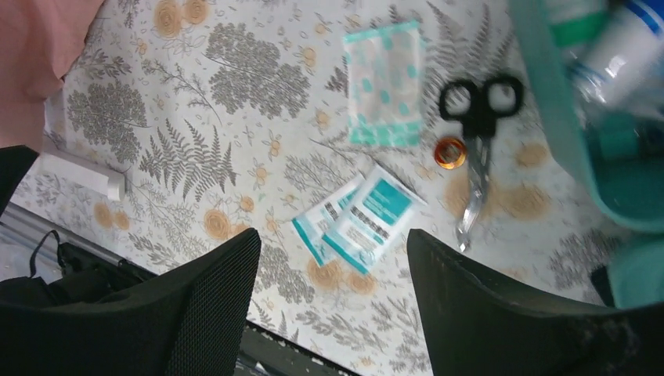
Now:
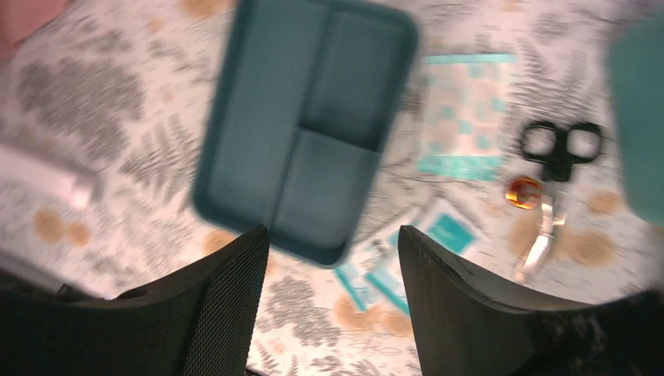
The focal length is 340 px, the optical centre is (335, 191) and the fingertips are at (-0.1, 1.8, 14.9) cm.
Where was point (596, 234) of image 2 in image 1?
[527, 188]
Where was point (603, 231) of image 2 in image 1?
[533, 184]
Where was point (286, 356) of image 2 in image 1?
[276, 311]
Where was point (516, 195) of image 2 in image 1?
[444, 156]
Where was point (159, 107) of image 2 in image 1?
[156, 114]
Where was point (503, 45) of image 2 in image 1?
[411, 13]
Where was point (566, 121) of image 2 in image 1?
[481, 77]
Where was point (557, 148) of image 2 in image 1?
[472, 106]
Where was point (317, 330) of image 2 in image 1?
[296, 290]
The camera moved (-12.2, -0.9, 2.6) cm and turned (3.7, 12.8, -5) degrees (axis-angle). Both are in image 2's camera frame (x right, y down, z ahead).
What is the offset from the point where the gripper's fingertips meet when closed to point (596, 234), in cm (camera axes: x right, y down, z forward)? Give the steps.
Same point in image 1: (527, 188)
Lens distortion: small
Without the rotation = (527, 188) rotated by (-3.7, -12.8, 5) degrees = (436, 221)
Shift in x = 436 − 596 = -160 px
Pixels from centre = 436 − 335 = 101 px
Depth = (focal length × move right − pixels from centre × move ahead) ÷ shift = (340 × (-12.2) − 101 × 2.6) ÷ (-160) = (-4148 − 262.6) ÷ (-160) = -4410.6 ÷ (-160) = 27.6 cm
Right of the camera ≈ 21.5 cm
Down from the camera ≈ 3.5 cm
From the fingertips = (right, down, depth) − fingertips = (21.5, 3.5, 27.6) − (-0.1, 1.8, 14.9) = (21.6, 1.7, 12.7) cm
Between the fingers? no
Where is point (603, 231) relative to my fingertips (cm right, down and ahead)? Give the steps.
Same point in image 1: (533, 184)
Lens distortion: small
Without the rotation = (533, 184) rotated by (-3.7, -12.8, 5) degrees = (441, 218)
Shift in x = 441 − 603 = -162 px
Pixels from centre = 441 − 335 = 106 px
Depth = (focal length × move right − pixels from centre × move ahead) ÷ shift = (340 × (-12.2) − 106 × 2.6) ÷ (-162) = (-4148 − 275.6) ÷ (-162) = -4423.6 ÷ (-162) = 27.3 cm
Right of the camera ≈ 21.9 cm
Down from the camera ≈ 3.2 cm
From the fingertips = (right, down, depth) − fingertips = (21.9, 3.2, 27.3) − (-0.1, 1.8, 14.9) = (22.0, 1.4, 12.4) cm
Between the fingers? no
